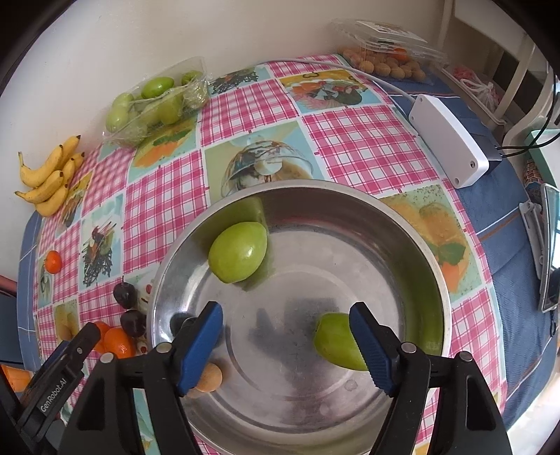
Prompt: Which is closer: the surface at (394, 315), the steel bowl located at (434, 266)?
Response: the steel bowl located at (434, 266)

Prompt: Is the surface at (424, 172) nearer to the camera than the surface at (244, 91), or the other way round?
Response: the surface at (424, 172)

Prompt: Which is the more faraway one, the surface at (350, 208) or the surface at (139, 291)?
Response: the surface at (139, 291)

